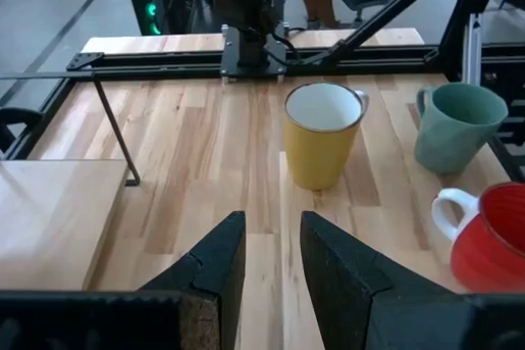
What is the longest measurement of the dark green mug near (463, 110) (centimetres)? Spell it out.
twelve centimetres
In terms of depth, which comes first from the camera: the white handle or the red mug near (506, 268)?
the red mug
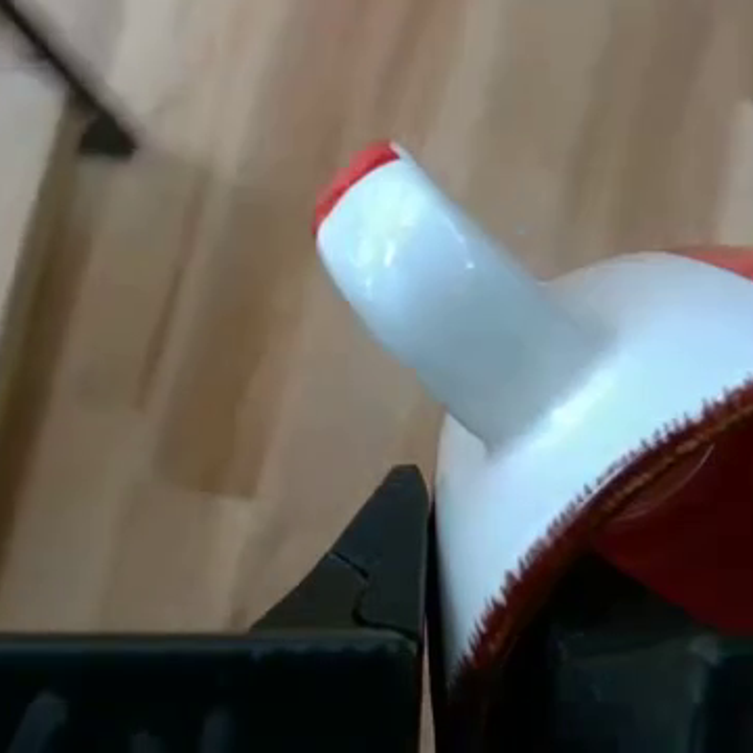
What is the longest measurement of the white handle (centimetres)? Spell it out.
three centimetres
